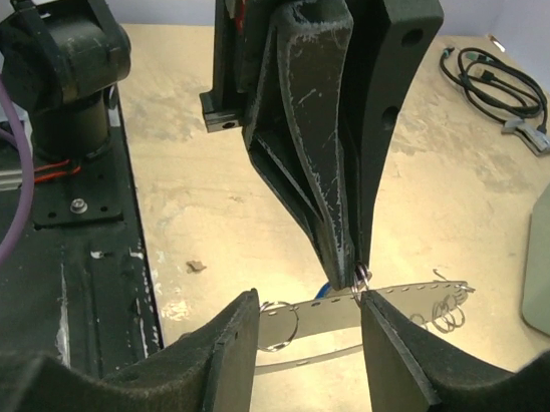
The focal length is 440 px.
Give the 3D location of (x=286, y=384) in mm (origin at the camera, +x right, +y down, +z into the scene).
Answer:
(9, 136, 329)

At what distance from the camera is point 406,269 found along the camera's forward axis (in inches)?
16.52

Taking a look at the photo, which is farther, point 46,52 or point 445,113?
point 445,113

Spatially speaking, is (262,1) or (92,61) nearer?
(262,1)

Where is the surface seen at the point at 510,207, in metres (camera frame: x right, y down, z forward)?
(0.289, 0.001, 0.508)

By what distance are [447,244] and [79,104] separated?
0.376 m

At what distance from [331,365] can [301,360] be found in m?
0.025

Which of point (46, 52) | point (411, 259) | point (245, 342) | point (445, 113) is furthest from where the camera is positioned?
point (445, 113)

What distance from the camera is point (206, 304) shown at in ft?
1.197

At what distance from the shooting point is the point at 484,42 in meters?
0.831

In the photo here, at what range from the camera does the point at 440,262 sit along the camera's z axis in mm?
433

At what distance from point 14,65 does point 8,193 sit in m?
0.115

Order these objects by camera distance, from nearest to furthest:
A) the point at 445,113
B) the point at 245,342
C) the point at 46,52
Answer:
the point at 245,342 < the point at 46,52 < the point at 445,113

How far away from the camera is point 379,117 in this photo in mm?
157

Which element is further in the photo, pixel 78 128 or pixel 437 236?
pixel 437 236

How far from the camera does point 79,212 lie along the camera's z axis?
0.394 m

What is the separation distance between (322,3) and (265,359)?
0.922ft

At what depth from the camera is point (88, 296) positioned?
0.352 meters

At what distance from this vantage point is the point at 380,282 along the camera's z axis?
405 millimetres

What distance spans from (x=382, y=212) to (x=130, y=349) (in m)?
0.280

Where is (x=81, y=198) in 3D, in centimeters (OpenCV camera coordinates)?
(-17.0, -0.6, 40.3)

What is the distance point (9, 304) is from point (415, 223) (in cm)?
37.3

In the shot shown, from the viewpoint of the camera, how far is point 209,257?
395 millimetres
